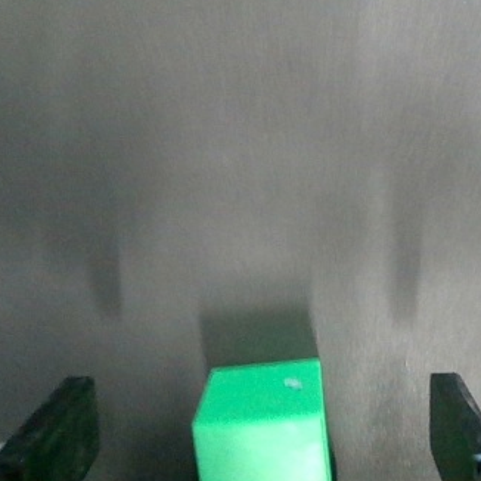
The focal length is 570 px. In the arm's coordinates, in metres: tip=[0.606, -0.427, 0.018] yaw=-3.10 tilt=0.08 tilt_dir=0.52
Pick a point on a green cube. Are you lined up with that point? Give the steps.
Green cube: pixel (258, 427)
Spot straight below the gripper: (265, 412)
Offset right in the image ≈ 0.001 m
Offset up in the image ≈ 0.007 m, ignoring height (the point only appears below the landing spot because of the viewpoint)
Image right, in the arm's axes = (cos(yaw), sin(yaw)) = (cos(-3.10), sin(-3.10)) = (-0.999, -0.042)
Image up, in the arm's axes = (-sin(yaw), cos(yaw)) = (0.042, -0.999)
Move = offset right × image right + offset up × image up = 0.001 × (-0.999, -0.042) + 0.007 × (0.042, -0.999) = (-0.001, -0.007) m
Target = tip + move = (0.606, -0.427) + (-0.001, -0.007) = (0.605, -0.434) m
Distance to move = √((-0.001)² + (-0.007)²) = 0.007 m
Lined up (within 0.02 m)? 0.007 < 0.02, so yes
